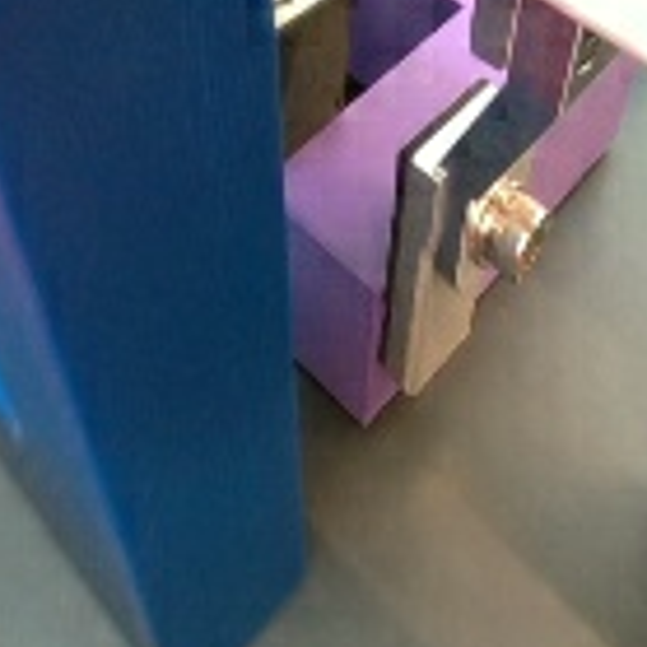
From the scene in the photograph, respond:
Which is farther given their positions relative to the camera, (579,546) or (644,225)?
(644,225)

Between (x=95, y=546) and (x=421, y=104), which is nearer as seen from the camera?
(x=95, y=546)

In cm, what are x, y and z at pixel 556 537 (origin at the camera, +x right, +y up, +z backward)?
(4.5, -3.1, -14.0)

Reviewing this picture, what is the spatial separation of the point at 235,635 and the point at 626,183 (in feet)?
0.44

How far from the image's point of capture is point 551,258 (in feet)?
0.59

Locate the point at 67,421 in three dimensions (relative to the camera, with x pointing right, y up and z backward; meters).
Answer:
(-0.027, -0.008, -0.076)

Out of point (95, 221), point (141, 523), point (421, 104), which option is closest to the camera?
point (95, 221)

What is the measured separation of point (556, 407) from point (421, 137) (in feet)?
0.19

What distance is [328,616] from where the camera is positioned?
0.433 ft

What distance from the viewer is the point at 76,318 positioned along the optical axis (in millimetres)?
68

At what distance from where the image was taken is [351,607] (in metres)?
0.13

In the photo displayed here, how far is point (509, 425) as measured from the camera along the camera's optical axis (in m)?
0.15

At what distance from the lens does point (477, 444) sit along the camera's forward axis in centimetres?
15.2

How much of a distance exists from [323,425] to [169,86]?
0.311 feet

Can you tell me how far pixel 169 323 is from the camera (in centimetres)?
7.8

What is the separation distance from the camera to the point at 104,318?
7.1 centimetres

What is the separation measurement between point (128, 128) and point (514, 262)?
0.07 metres

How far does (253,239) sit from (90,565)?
57 millimetres

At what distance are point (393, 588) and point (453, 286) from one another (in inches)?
1.72

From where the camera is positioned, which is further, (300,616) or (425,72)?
(425,72)

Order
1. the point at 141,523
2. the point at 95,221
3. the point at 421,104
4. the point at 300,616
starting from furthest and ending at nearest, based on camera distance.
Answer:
the point at 421,104, the point at 300,616, the point at 141,523, the point at 95,221

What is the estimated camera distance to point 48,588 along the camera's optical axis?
13.5cm

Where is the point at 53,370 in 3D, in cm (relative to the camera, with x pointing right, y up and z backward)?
(-2.6, -0.3, -7.0)
